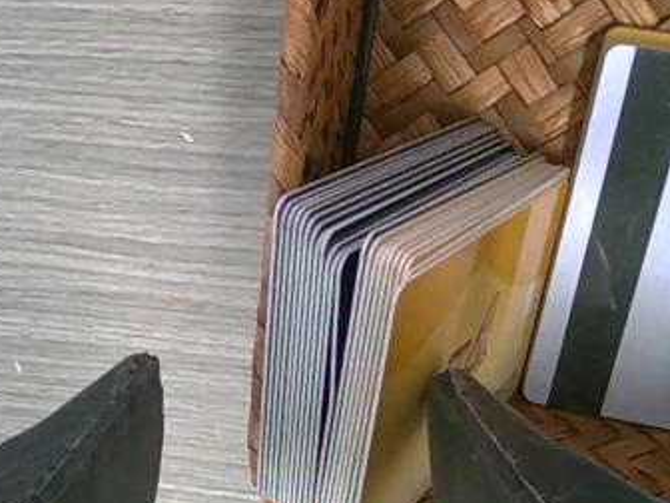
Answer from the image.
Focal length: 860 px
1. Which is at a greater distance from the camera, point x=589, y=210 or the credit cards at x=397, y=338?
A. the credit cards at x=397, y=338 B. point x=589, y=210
B. point x=589, y=210
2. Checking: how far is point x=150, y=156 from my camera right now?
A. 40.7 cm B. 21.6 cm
B. 21.6 cm
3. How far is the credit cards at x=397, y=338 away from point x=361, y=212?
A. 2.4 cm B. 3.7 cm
A. 2.4 cm
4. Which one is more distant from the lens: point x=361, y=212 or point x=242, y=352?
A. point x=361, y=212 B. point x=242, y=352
B. point x=242, y=352
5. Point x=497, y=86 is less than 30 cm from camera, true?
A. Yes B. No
A. Yes
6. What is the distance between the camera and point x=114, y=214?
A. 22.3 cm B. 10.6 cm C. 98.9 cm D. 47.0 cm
A. 22.3 cm
